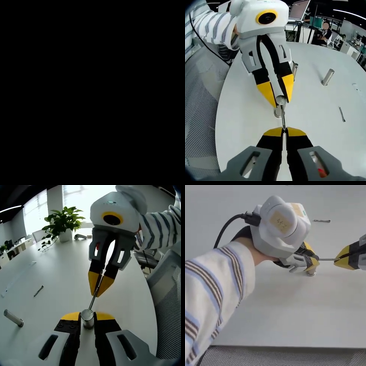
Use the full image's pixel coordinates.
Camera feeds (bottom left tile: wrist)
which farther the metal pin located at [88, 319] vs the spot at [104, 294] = spot at [104, 294]
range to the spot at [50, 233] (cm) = 58
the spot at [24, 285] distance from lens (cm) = 25
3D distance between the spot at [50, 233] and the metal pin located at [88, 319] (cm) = 74
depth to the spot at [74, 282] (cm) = 26
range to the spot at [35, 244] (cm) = 86
